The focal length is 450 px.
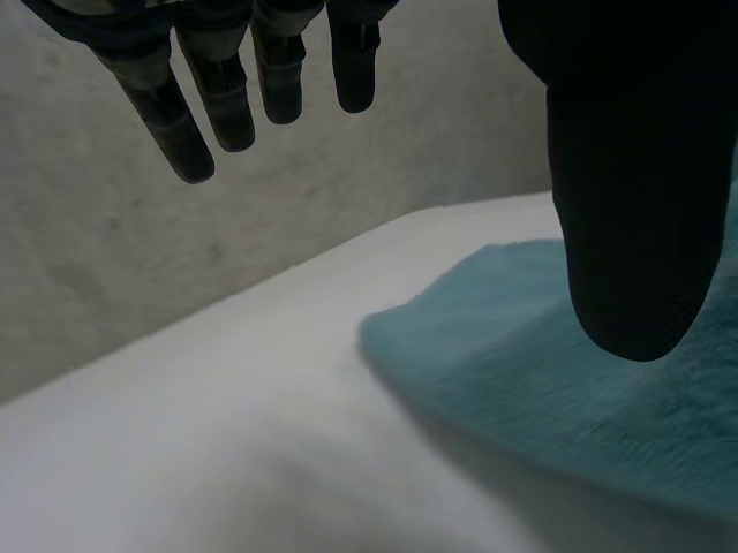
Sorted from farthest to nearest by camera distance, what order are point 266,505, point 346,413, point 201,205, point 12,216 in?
1. point 201,205
2. point 12,216
3. point 346,413
4. point 266,505

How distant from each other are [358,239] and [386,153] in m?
0.205

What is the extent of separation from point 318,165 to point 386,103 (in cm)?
22.4

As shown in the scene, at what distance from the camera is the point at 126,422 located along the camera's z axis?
1.233 feet

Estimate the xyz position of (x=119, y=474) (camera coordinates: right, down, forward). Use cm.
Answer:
(-17.0, 13.2, 30.4)

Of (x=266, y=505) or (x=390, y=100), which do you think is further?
(x=390, y=100)

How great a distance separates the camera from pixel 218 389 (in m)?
0.389

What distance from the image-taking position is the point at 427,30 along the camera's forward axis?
3.222 feet

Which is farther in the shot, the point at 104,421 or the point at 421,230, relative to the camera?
the point at 421,230

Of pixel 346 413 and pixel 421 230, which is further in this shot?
pixel 421 230

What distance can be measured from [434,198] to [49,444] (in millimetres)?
832

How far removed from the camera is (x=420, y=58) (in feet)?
3.181

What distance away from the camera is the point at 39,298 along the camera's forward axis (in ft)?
1.730

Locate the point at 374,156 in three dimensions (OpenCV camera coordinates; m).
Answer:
(0.008, -0.245, 0.893)

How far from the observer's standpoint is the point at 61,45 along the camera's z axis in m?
0.539

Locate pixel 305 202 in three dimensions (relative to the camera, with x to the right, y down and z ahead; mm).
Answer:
(-113, -135, 783)

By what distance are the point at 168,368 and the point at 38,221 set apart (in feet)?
0.813

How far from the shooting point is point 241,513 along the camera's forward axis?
0.773 ft

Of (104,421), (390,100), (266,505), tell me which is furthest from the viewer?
(390,100)

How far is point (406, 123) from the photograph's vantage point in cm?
95.1

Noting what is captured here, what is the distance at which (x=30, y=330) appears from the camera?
1.711 ft

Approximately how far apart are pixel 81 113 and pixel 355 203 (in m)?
0.456

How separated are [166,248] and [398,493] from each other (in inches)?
20.68
